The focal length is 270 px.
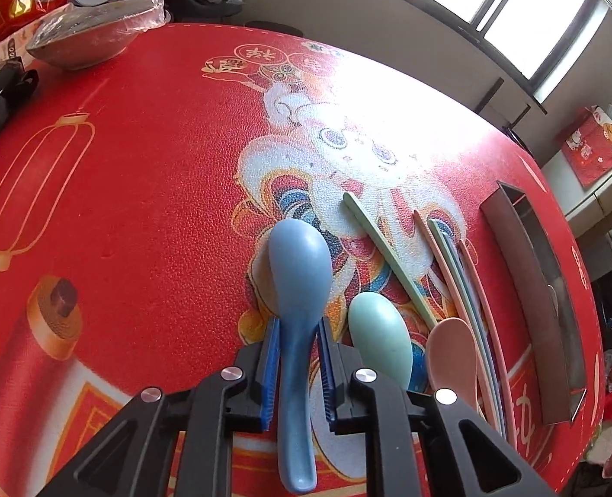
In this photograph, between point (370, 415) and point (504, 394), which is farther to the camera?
point (504, 394)

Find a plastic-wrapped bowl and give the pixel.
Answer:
(91, 33)

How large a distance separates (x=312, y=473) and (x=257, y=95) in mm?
283

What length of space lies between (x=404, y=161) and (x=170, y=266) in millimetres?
226

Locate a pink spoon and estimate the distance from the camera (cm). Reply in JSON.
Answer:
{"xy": [450, 358], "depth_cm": 13.4}

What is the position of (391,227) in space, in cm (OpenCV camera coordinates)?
(6.3, -1.5, 18.9)

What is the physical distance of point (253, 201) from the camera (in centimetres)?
16.2

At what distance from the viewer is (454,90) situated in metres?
1.076

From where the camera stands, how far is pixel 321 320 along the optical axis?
0.383ft

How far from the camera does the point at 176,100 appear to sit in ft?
0.626

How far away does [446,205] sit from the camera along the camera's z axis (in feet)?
0.760

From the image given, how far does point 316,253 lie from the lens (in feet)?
0.424

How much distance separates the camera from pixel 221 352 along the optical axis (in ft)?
0.378

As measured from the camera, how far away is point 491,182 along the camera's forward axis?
0.312 meters

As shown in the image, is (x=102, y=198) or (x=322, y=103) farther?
(x=322, y=103)

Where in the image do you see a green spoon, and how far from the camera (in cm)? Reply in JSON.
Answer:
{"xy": [379, 336], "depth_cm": 12.7}

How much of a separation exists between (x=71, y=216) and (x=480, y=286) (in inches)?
12.01

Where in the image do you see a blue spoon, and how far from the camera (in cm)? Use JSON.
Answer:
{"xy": [299, 271], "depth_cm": 12.3}

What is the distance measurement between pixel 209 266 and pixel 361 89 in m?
0.305

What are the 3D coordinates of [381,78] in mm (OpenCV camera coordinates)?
(126, -278, 360)

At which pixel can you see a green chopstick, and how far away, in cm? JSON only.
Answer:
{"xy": [386, 250], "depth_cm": 17.1}

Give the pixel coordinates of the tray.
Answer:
(537, 271)
